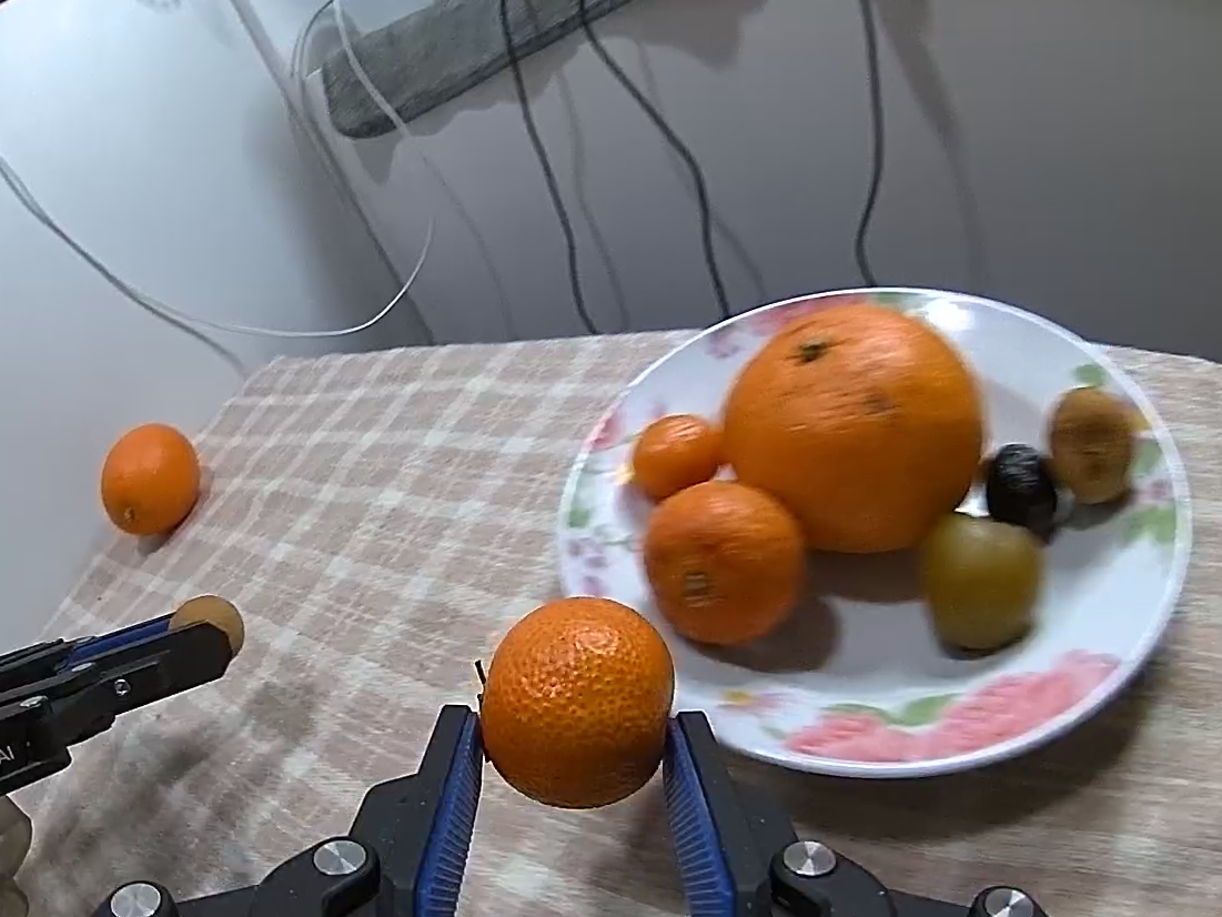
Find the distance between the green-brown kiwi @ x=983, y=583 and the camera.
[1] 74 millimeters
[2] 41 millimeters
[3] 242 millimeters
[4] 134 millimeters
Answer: 4
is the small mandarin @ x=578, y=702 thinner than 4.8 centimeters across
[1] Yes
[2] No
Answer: 1
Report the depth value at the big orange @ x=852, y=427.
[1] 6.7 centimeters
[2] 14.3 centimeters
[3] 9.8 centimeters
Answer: 2
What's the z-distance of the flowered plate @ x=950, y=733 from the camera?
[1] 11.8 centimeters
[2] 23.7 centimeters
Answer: 1
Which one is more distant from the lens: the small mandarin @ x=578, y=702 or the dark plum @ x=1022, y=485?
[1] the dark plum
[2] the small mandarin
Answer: 1
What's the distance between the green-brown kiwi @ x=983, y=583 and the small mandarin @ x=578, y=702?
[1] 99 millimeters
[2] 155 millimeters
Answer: 1
